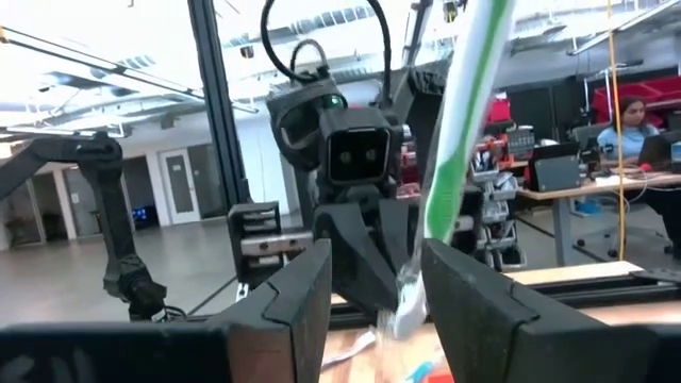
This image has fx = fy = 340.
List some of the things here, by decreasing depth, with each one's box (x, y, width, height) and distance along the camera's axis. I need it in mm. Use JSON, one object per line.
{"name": "white door", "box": [160, 149, 40, 75], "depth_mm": 5107}
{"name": "black computer monitor", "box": [638, 131, 43, 39], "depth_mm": 2191}
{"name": "red plastic object", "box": [487, 100, 24, 22], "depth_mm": 2081}
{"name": "wooden desk", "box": [517, 173, 164, 92], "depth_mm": 1897}
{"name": "wooden desk", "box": [320, 262, 361, 121], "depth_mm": 504}

